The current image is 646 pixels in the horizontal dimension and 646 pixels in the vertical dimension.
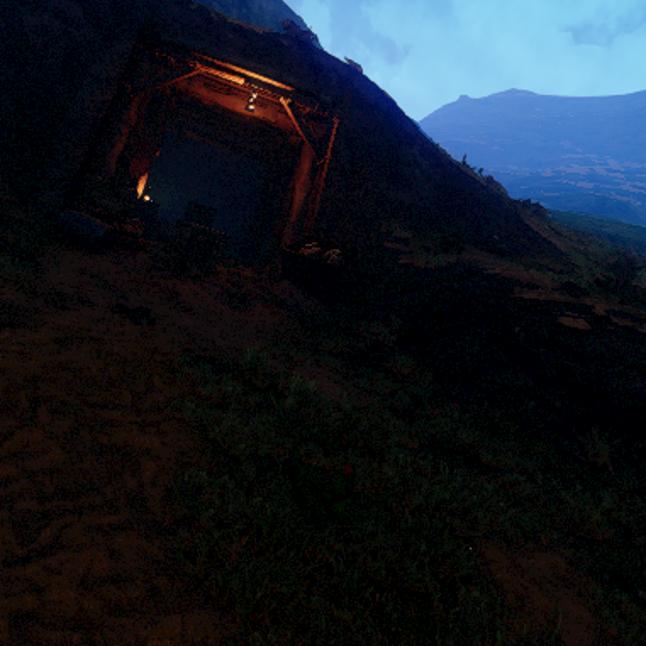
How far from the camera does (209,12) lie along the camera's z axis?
16.7 m

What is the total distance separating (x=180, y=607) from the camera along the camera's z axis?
2.49 meters

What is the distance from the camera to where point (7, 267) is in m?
6.76

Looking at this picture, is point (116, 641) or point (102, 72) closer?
point (116, 641)

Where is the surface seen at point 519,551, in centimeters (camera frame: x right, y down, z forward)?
(141, 163, 445)

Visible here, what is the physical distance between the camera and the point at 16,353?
4.40 meters

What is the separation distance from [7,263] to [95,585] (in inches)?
231

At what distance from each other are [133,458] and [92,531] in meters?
0.88

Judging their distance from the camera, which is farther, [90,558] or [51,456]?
[51,456]

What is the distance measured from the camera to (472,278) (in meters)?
10.7

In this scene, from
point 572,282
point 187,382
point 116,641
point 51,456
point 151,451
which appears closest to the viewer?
point 116,641

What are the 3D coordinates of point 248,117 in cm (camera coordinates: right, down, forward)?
(-199, -553, 1382)

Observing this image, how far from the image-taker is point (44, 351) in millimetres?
4666

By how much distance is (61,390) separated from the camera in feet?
13.1

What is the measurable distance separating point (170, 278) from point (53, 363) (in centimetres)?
552

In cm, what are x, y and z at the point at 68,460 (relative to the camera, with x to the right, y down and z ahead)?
(-151, 80, 320)

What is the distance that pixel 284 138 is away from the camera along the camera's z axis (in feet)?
51.3

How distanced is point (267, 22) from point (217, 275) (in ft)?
139

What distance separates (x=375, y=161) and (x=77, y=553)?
46.9 ft

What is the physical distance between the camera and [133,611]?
2.36 m

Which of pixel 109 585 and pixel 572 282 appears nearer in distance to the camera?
pixel 109 585

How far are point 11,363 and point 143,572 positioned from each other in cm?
237

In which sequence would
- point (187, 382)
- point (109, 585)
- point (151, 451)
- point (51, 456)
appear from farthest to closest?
point (187, 382), point (151, 451), point (51, 456), point (109, 585)
